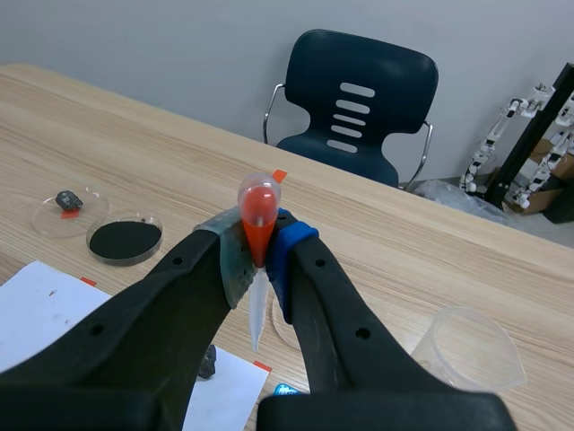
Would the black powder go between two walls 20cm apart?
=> Yes.
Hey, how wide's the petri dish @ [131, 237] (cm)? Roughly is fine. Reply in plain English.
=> Maybe 9cm.
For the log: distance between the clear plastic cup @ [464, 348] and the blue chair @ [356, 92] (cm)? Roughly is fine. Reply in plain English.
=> They're about 92cm apart.
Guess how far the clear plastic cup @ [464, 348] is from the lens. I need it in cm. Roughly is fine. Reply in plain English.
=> Maybe 32cm.
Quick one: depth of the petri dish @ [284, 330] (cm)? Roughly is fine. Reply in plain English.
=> About 38cm from the camera.
